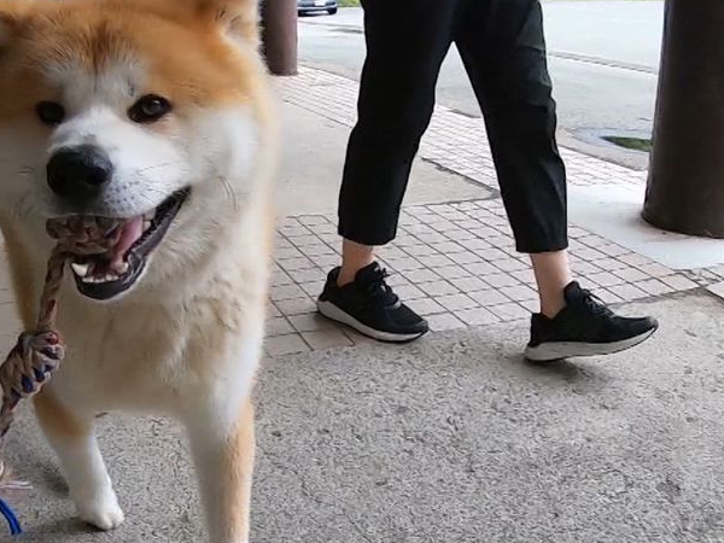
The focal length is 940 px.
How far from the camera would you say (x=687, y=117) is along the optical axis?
13.5 feet

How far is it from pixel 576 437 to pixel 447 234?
70.7 inches

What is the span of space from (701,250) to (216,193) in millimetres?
2863

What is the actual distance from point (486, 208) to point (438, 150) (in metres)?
1.51

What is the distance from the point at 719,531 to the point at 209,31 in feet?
5.16

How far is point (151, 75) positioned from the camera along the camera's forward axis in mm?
1553

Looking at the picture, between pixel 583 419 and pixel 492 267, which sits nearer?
pixel 583 419

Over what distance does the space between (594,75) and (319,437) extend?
958cm

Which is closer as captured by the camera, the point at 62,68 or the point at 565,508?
the point at 62,68

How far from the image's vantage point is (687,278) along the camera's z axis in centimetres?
371

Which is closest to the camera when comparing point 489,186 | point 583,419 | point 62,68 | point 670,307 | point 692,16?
point 62,68

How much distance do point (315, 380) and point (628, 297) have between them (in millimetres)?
1281

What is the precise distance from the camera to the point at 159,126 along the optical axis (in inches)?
61.3

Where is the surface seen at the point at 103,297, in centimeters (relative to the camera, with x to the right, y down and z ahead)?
(-45, 4, 158)

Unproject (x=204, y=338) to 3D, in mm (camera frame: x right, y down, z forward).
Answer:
(-303, 129, 1783)

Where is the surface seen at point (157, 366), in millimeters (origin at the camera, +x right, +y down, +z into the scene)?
(-390, 180, 1758)

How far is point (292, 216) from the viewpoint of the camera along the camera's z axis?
4649 mm

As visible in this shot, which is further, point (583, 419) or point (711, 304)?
point (711, 304)

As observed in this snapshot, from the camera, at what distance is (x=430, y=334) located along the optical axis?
321 centimetres

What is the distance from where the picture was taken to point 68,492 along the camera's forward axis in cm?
230

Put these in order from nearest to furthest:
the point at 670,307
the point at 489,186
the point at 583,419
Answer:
the point at 583,419
the point at 670,307
the point at 489,186

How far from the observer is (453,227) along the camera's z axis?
438cm

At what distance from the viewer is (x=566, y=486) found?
93.3 inches
